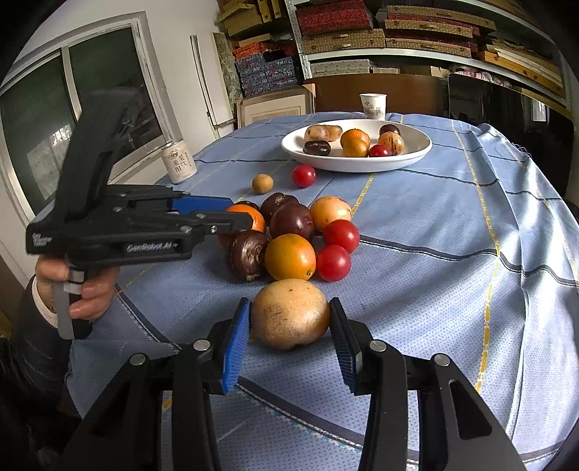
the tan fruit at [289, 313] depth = 106mm.
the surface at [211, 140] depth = 1481mm.
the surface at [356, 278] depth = 167mm.
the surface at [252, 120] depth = 1487mm.
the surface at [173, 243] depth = 116mm.
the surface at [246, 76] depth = 1398mm.
